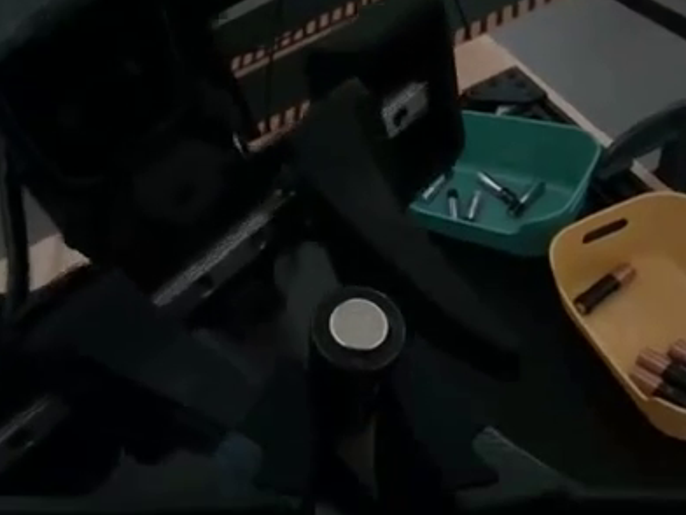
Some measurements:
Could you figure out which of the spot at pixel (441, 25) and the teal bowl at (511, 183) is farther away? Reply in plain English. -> The teal bowl at (511, 183) is the more distant one.
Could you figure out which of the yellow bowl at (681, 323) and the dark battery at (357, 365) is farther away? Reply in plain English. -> The yellow bowl is the more distant one.
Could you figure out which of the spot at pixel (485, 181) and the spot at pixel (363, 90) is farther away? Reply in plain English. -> The spot at pixel (485, 181) is the more distant one.
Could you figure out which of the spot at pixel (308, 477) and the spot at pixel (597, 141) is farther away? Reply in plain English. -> The spot at pixel (597, 141) is the more distant one.
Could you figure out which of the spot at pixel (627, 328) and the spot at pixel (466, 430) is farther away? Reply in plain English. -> The spot at pixel (627, 328) is the more distant one.
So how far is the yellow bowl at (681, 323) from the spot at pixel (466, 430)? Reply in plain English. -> Estimated: 39.6 cm.
